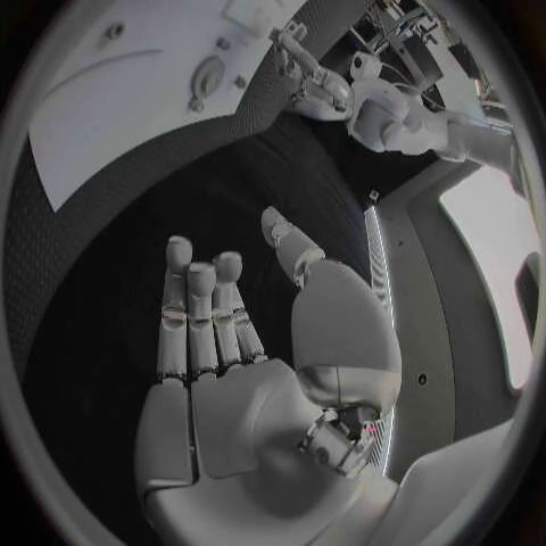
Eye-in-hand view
- How far is the point at (148, 140) from me, looking through this camera?
[a] 19 inches [b] 11 inches [c] 6 inches
- c
- what is distance of the point at (165, 168) to the camera
[a] 2 inches [b] 4 inches [c] 9 inches [d] 6 inches
- c
- distance from camera to the point at (176, 147)?
[a] 9 inches [b] 19 inches
- a
- How far from the camera would you say the point at (197, 126) is?
[a] 26 inches [b] 15 inches [c] 9 inches
- c
